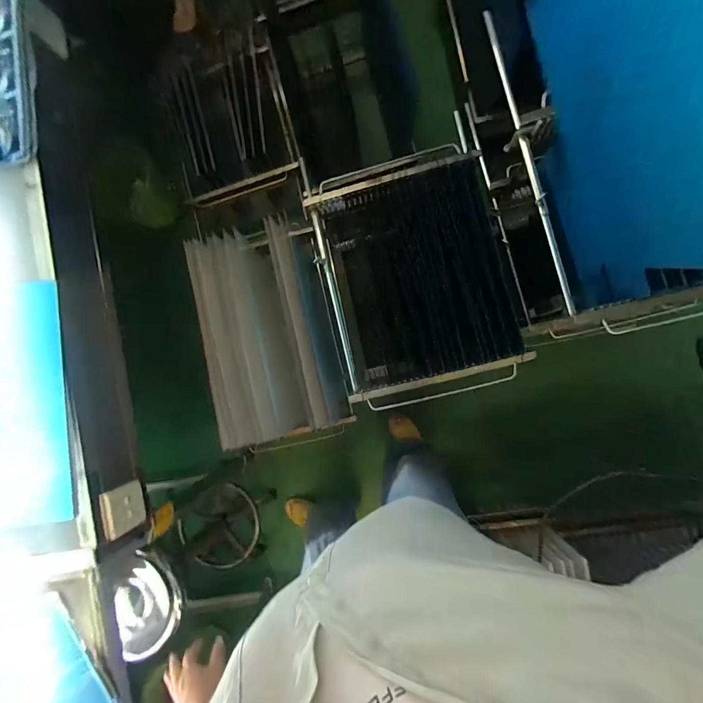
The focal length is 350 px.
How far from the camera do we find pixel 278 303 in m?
0.957

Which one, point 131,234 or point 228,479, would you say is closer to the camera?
point 131,234

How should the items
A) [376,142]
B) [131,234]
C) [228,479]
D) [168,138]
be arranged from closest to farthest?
1. [131,234]
2. [168,138]
3. [228,479]
4. [376,142]

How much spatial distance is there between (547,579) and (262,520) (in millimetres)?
1212

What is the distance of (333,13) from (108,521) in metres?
1.559

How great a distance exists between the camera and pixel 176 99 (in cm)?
102.4

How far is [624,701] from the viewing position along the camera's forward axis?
0.162 meters

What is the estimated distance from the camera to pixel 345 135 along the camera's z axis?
1.413m

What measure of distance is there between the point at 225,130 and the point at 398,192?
681 millimetres

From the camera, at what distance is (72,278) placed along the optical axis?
0.703 meters

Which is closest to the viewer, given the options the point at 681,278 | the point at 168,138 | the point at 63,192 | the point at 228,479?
the point at 681,278

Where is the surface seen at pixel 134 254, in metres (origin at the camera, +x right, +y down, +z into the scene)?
(-0.568, -0.255, 0.913)

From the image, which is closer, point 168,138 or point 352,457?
point 168,138

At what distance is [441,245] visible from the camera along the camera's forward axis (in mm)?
845

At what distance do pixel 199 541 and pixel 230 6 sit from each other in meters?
1.757

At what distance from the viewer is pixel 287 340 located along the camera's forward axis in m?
0.952

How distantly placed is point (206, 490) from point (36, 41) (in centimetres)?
121.1

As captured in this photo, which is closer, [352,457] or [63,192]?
[63,192]

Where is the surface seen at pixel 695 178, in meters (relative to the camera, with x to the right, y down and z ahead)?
(0.474, -0.238, 0.480)

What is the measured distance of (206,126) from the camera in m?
1.079

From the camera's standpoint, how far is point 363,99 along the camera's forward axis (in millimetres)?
1325

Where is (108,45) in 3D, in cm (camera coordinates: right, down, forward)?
(-64.3, -80.9, 92.2)

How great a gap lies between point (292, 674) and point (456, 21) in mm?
1580
